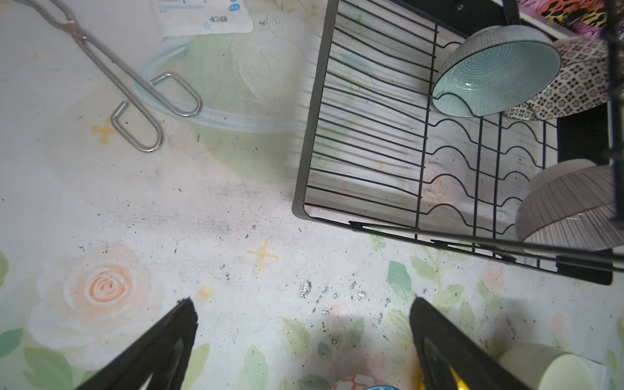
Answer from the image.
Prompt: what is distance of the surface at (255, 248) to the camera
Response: 232mm

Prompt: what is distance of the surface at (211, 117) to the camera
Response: 231mm

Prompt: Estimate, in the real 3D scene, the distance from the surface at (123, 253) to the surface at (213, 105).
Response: 158mm

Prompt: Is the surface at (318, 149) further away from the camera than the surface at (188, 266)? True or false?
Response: true

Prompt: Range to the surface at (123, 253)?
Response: 201mm

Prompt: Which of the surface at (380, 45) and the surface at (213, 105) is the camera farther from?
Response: the surface at (380, 45)

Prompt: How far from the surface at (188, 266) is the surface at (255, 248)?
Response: 65mm

